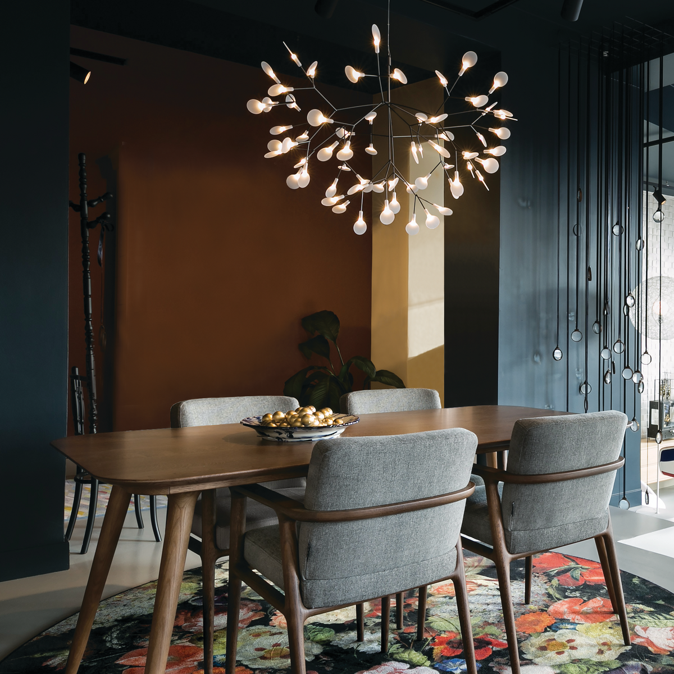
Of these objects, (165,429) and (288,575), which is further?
(165,429)

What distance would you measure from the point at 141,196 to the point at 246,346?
1369mm

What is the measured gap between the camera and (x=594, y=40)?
404 cm

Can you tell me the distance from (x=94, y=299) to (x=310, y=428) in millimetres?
3373

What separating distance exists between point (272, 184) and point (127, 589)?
3402 mm

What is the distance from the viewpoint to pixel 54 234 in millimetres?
2867

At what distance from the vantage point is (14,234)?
9.09 feet

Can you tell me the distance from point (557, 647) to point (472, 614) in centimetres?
34

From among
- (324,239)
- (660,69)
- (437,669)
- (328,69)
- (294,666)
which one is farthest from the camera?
(324,239)

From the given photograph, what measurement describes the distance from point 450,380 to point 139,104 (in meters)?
3.00

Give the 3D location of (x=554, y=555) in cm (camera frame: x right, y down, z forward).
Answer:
(104, 104, 305)

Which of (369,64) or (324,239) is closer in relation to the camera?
(369,64)

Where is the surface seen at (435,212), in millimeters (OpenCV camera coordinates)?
(767, -973, 4977)

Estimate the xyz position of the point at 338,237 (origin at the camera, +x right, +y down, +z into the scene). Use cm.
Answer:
(2, -85, 545)

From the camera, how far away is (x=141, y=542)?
3.26m

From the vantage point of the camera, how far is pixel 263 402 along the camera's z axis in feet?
8.78

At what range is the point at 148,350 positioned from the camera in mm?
4723

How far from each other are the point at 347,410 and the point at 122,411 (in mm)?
2453

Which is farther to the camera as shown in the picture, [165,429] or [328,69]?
[328,69]

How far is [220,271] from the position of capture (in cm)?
495

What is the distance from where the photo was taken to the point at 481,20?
369 centimetres

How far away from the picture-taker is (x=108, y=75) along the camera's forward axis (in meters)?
4.57

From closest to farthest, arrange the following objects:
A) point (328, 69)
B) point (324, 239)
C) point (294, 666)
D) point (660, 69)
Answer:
point (294, 666)
point (660, 69)
point (328, 69)
point (324, 239)
